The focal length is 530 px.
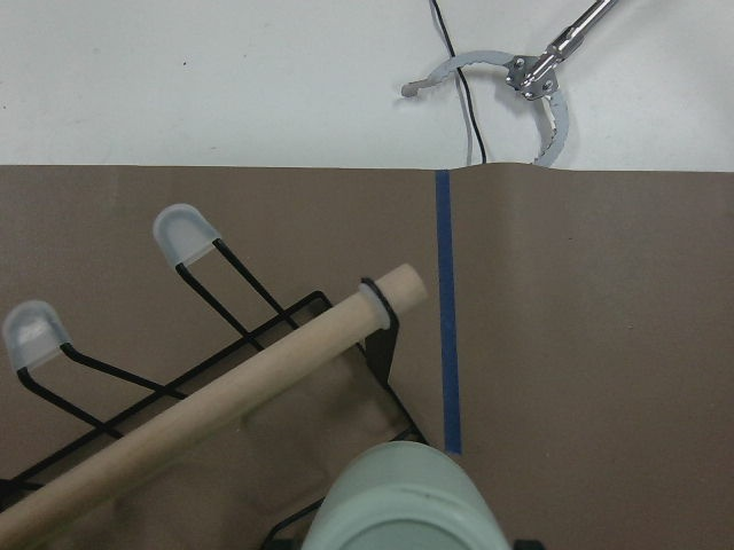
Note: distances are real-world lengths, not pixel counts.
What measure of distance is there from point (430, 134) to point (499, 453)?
1.035 ft

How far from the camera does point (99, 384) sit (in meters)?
0.33

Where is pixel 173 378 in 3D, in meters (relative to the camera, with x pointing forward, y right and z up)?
(0.334, -0.121, -0.063)

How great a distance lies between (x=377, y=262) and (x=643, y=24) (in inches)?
17.03

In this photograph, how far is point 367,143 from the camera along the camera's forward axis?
51.7 cm

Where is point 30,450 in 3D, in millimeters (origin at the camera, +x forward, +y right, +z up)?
(318, -202, -104)

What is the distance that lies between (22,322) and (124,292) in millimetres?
177

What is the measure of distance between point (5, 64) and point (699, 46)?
2.339ft

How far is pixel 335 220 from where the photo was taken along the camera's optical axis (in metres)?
0.37

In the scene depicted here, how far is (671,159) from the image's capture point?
1.686 ft

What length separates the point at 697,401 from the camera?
0.34 metres

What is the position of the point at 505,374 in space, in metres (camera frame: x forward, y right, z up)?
(0.341, 0.088, -0.061)

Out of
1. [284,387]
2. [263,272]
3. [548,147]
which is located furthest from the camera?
[548,147]

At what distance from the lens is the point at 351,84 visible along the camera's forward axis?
0.54 meters

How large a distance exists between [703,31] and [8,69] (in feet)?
2.36

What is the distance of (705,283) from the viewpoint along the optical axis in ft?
1.19

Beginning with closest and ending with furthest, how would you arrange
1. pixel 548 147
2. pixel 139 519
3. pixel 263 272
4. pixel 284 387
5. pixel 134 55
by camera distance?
pixel 284 387 → pixel 139 519 → pixel 263 272 → pixel 548 147 → pixel 134 55

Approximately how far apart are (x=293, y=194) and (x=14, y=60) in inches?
14.97

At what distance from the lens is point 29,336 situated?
178 mm

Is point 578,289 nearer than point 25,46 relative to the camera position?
Yes

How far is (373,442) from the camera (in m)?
0.32

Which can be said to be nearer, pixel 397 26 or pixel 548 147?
pixel 548 147

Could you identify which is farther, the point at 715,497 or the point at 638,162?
the point at 638,162
